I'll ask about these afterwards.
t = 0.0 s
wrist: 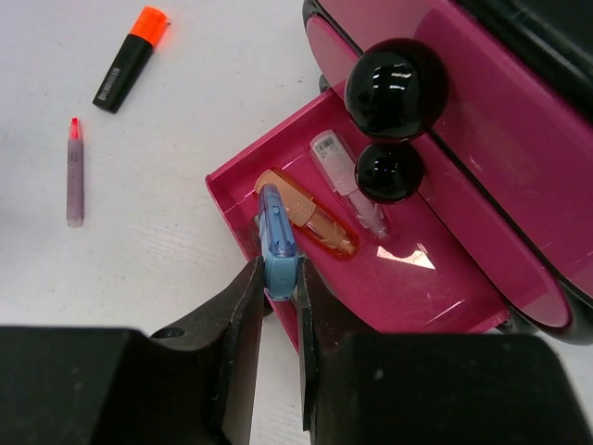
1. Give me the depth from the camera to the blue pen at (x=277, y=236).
Approximately 14.9cm
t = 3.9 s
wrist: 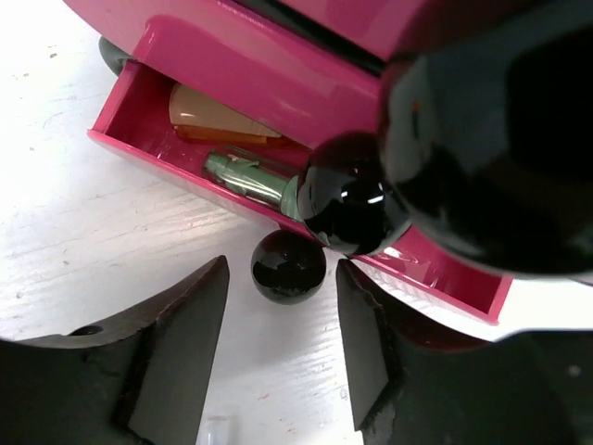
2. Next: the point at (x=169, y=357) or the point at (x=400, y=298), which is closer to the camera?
The point at (x=169, y=357)
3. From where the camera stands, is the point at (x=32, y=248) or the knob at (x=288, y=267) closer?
The knob at (x=288, y=267)
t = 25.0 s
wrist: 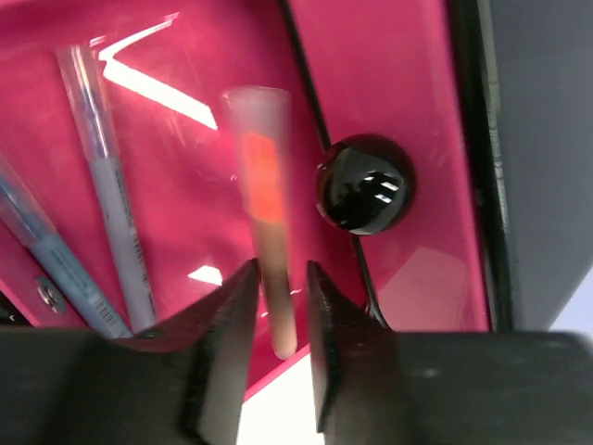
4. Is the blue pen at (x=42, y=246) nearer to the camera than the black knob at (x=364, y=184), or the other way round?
The black knob
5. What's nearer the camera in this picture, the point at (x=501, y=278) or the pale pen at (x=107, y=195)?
The point at (x=501, y=278)
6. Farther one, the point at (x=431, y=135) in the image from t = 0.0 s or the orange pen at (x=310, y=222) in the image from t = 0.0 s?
The orange pen at (x=310, y=222) in the image from t = 0.0 s
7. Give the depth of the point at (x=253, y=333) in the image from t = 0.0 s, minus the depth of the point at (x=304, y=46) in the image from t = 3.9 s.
3.0cm
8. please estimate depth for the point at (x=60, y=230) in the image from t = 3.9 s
Approximately 16.7cm
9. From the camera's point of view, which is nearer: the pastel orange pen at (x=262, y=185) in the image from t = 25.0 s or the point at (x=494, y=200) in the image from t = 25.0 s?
The point at (x=494, y=200) in the image from t = 25.0 s
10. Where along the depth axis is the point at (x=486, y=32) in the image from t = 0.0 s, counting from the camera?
Approximately 8.2cm
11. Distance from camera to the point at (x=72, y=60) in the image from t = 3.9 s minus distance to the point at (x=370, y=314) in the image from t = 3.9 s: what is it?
Approximately 8.0cm
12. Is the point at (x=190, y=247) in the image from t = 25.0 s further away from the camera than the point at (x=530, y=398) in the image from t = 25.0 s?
Yes
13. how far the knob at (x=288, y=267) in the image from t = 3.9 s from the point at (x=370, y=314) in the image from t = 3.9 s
Approximately 5.0cm
